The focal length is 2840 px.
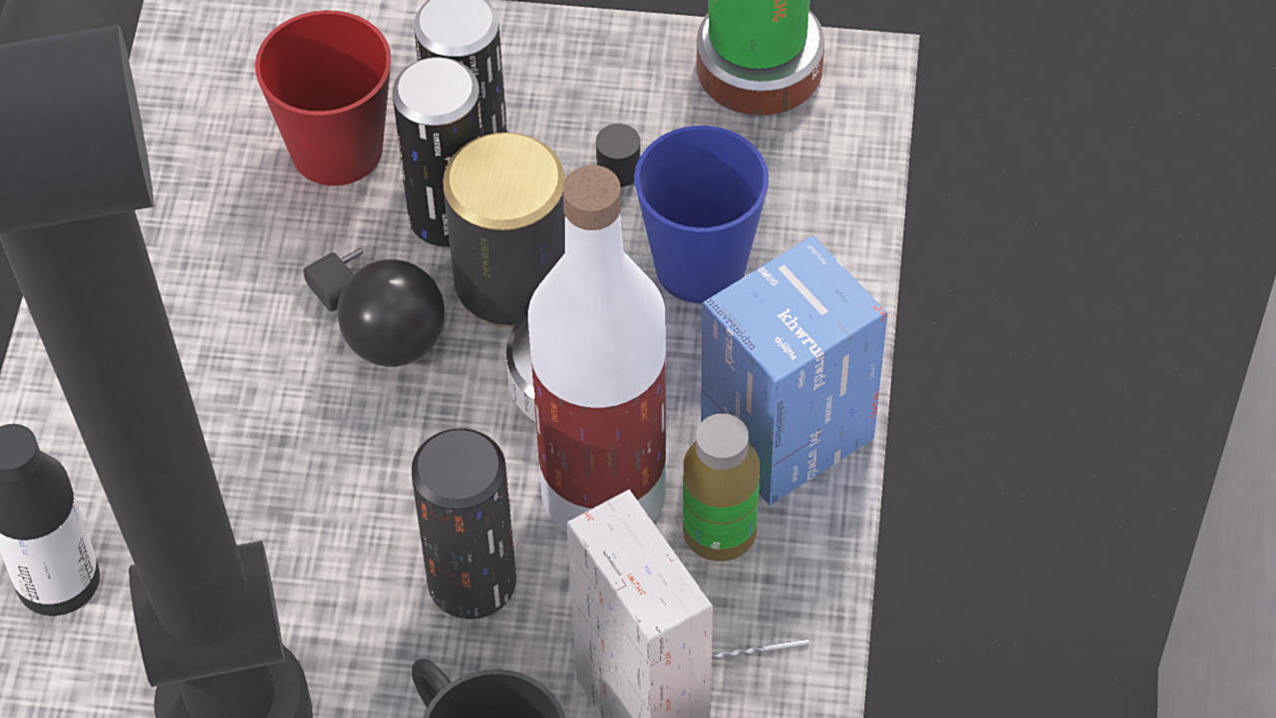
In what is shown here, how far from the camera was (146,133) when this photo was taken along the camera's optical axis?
189.0 cm

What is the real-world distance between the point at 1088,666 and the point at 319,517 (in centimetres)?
112.3

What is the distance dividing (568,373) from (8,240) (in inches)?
21.73

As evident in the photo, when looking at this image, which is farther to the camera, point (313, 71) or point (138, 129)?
point (313, 71)

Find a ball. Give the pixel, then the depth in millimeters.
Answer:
(391,312), 1732 millimeters

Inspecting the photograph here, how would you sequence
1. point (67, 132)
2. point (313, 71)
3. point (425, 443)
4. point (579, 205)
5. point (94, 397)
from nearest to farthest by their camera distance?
point (67, 132) < point (94, 397) < point (579, 205) < point (425, 443) < point (313, 71)

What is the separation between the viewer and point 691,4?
10.183ft

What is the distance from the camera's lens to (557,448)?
5.370 feet

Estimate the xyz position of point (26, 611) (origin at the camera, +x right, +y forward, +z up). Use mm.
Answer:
(-363, 1687, -150)

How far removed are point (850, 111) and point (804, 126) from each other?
3.3 centimetres

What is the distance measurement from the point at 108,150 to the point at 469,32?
0.791 meters

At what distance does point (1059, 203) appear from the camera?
9.665 ft

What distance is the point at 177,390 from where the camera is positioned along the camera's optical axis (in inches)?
48.03

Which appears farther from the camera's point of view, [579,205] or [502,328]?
[502,328]

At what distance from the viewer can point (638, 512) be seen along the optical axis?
1512 millimetres

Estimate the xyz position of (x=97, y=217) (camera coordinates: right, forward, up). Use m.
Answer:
(-0.197, 1.035, 0.051)

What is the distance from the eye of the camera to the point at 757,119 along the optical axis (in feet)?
6.203

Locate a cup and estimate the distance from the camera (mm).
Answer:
[327, 79], 1869 mm

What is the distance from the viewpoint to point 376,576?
66.86 inches
